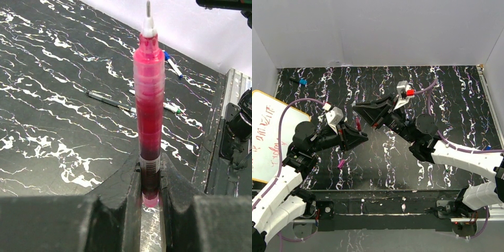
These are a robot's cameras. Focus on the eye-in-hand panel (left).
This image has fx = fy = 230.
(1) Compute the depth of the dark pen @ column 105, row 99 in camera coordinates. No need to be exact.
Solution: 0.50m
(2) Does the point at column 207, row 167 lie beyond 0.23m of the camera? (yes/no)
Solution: yes
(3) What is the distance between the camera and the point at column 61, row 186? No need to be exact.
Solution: 0.37m
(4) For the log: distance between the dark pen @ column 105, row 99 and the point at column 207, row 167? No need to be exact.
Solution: 0.26m
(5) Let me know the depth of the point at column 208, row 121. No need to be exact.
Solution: 0.55m
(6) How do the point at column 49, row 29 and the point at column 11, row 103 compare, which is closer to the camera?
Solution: the point at column 11, row 103
